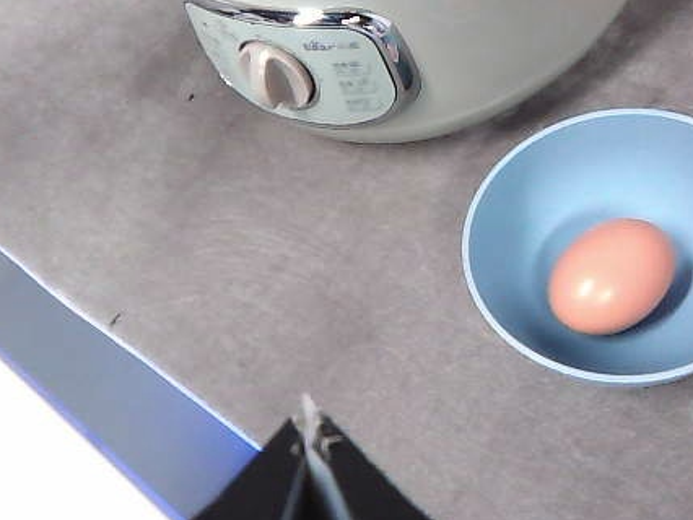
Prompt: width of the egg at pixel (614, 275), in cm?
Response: 5.6

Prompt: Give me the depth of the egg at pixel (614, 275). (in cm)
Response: 30.5

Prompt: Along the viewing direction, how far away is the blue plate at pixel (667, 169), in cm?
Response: 32.2

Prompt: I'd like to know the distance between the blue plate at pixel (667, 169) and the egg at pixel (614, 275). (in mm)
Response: 58

